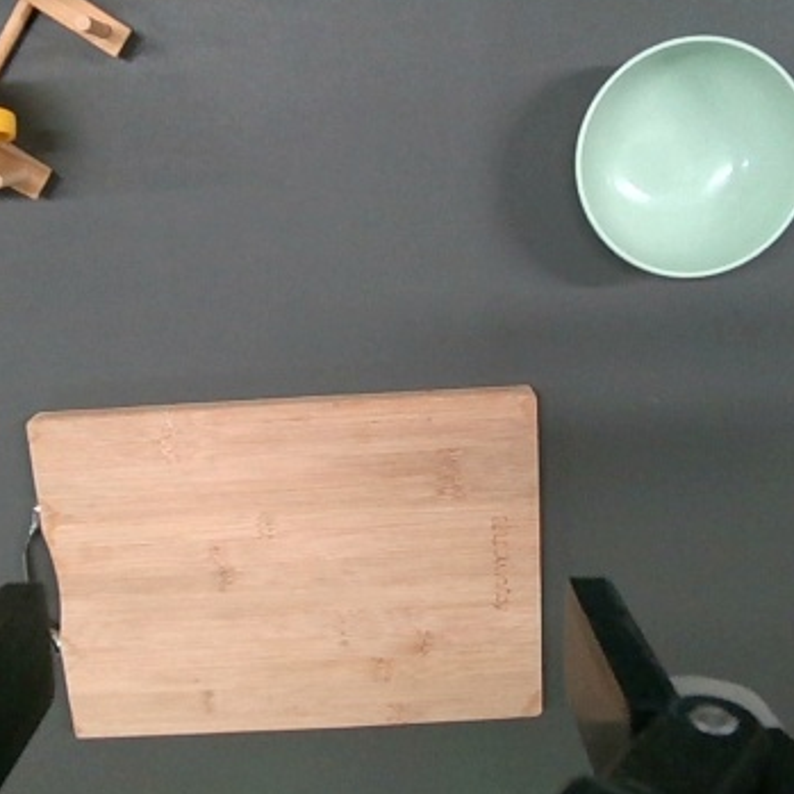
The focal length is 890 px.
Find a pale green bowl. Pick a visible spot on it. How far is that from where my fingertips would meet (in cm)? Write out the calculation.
Where the fingertips would meet: at (310, 636), depth: about 16.4 cm
Pale green bowl: at (695, 144), depth: about 53.1 cm
Forward = object depth - fingertip depth = 53.1 - 16.4 = 36.7 cm
Right of the fingertips: about 20.9 cm
Down from the fingertips: about -15.8 cm
Total distance = sqrt(forward^2 + right^2 + down^2) = sqrt(36.7^2 + 20.9^2 + (-15.8)^2) = 45.1 cm
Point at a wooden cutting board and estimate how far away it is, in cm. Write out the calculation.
Pixel: (280, 565)
Edge pixels: (58, 576), (538, 551)
Apparent size = sqrt((538 - 58)^2 + (576 - 551)^2) = 481 px
Physical size: about 32.2 cm
Depth = focal length * physical size / apparent size = 890 * 32.2 / 481 = 59.6 cm
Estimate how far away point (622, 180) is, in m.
0.53
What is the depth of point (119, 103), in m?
0.54
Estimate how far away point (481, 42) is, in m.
0.53
